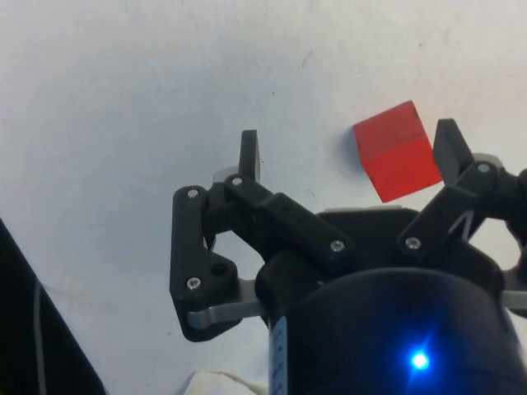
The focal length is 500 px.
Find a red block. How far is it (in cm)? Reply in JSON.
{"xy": [394, 147], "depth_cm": 36.2}
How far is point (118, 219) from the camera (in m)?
0.484
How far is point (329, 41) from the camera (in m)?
0.361
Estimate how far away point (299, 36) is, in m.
0.359
